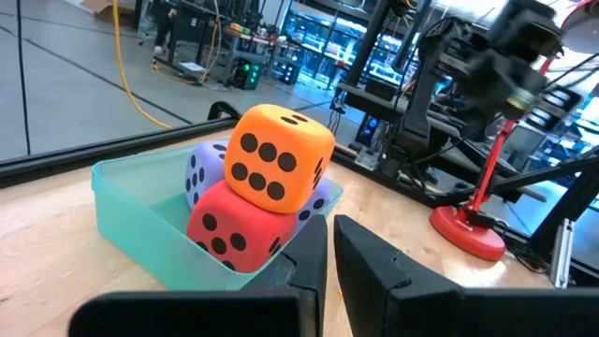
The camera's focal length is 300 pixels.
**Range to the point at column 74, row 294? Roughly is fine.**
23 centimetres.

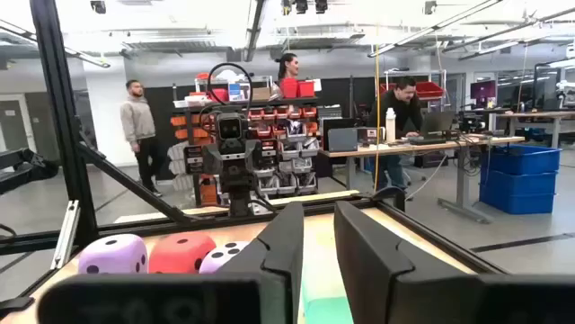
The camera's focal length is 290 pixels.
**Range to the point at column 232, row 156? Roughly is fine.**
57 centimetres.

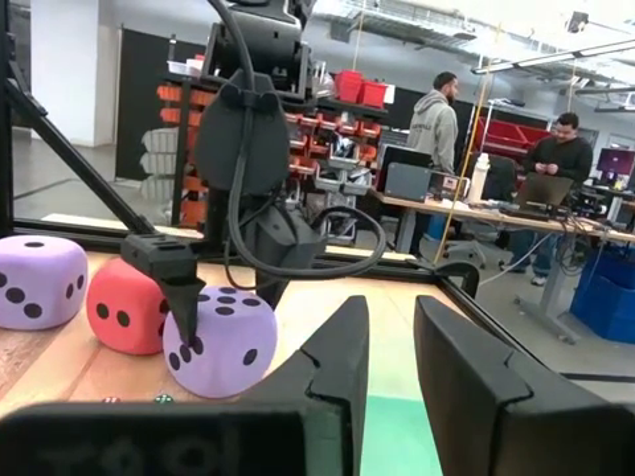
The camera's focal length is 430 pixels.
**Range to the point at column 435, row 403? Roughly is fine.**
8 centimetres.

